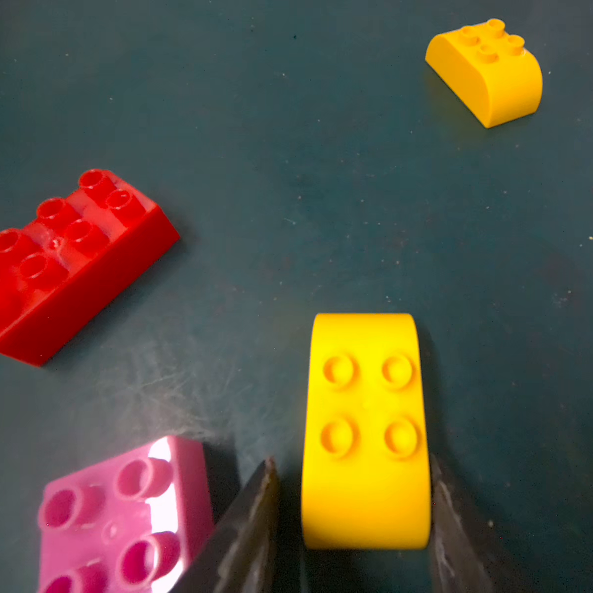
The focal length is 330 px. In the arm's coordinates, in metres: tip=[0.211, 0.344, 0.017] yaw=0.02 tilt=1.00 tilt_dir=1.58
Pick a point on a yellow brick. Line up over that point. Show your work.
Yellow brick: at (365, 400)
Where the gripper would land: (345, 481)
Offset right in the image: about 0.005 m
Offset up in the image: about 0.018 m
Image right, in the arm's axes = (cos(yaw), sin(yaw)) = (cos(0.02), sin(0.02)) = (1.000, 0.020)
Image up, in the arm's axes = (-sin(yaw), cos(yaw)) = (-0.020, 1.000)
Move = offset right * image right + offset up * image up = 0.005 * (1.000, 0.020) + 0.018 * (-0.020, 1.000) = (0.005, 0.018) m
New position = tip + move = (0.211, 0.344) + (0.005, 0.018) = (0.216, 0.362) m
Length of the move = sqrt(0.005^2 + 0.018^2) = 0.019 m
Lined up before moving (within 0.02 m)? 0.019 < 0.02, so yes
